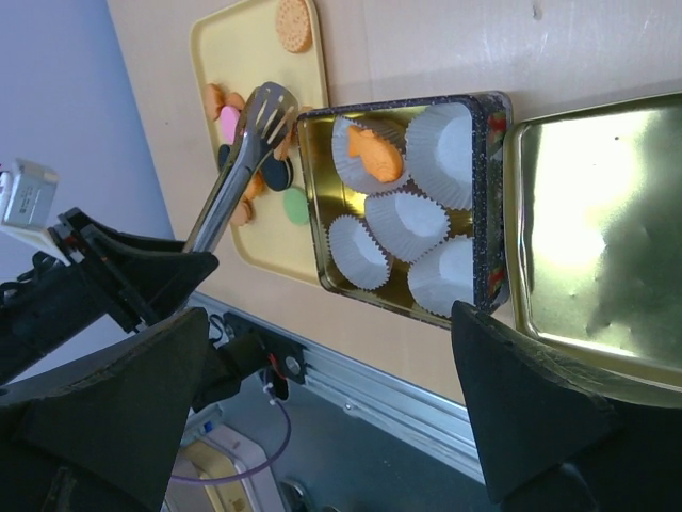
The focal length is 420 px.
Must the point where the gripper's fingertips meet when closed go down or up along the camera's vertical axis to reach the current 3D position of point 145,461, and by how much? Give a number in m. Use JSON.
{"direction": "down", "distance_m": 0.030}

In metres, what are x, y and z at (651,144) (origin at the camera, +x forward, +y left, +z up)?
(0.239, -0.178, 0.066)

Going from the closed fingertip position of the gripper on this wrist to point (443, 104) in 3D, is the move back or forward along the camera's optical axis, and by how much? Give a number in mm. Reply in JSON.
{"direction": "forward", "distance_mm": 129}

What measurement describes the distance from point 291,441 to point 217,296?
0.283 m

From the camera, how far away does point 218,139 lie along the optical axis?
0.543 metres

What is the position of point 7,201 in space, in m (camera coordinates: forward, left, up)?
(0.275, 0.222, 0.038)

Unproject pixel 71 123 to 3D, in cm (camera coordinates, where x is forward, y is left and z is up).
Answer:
(68.0, 44.3, 22.2)

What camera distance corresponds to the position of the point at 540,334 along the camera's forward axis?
1.073 ft

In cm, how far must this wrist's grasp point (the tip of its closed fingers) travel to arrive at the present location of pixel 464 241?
19.6

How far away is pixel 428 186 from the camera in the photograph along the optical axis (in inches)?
12.49

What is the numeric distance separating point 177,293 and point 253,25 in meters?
0.281

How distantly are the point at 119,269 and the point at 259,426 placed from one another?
0.574 metres

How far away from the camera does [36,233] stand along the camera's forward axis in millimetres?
294

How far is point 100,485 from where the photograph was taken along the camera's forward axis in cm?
8.3

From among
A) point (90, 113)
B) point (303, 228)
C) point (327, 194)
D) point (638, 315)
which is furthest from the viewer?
point (90, 113)

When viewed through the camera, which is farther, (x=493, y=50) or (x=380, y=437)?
(x=380, y=437)

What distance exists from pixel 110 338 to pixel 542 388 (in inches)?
33.83

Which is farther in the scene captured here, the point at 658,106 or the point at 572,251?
the point at 572,251

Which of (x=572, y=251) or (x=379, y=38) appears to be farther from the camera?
(x=379, y=38)

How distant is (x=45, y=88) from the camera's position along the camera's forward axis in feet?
2.124

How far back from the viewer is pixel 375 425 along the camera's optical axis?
535mm

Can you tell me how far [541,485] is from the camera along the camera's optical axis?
8.2 centimetres

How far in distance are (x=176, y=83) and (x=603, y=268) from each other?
558 mm

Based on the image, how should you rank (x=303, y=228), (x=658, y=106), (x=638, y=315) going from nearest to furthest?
(x=658, y=106) → (x=638, y=315) → (x=303, y=228)

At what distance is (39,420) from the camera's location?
0.067m

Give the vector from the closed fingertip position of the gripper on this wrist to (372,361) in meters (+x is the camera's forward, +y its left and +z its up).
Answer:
(0.345, -0.040, -0.100)

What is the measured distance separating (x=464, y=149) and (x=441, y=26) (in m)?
0.092
